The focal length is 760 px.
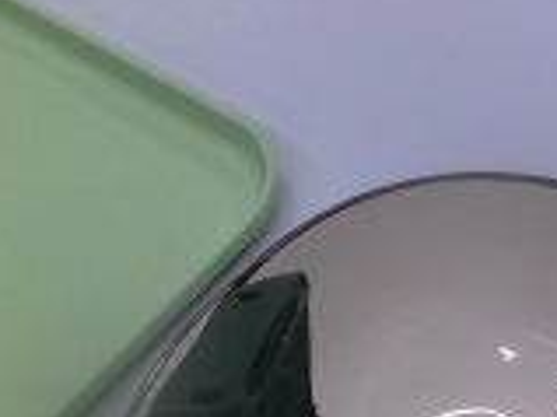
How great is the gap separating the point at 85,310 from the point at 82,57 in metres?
0.12

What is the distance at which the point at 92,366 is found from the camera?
0.771 ft

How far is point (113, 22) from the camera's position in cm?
34.2

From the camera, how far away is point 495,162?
25.7cm

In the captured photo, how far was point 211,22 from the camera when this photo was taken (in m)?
0.33

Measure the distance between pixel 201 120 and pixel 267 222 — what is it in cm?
5.0

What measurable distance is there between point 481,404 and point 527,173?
0.10 m

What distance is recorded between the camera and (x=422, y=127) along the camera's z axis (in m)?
0.27

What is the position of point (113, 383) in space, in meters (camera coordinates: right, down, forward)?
(-0.047, 0.051, 0.230)

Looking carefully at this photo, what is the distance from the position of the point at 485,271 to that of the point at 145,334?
11.0cm

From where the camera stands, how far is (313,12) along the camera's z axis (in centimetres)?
32.4

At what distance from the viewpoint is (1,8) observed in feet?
1.14

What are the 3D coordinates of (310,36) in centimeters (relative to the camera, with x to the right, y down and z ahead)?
(1.4, -6.8, 31.5)

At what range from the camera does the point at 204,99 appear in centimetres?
28.4

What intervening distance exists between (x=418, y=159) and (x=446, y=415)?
0.11m

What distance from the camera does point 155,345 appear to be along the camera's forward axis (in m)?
0.23

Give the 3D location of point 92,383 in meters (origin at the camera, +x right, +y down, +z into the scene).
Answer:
(-0.051, 0.050, 0.225)
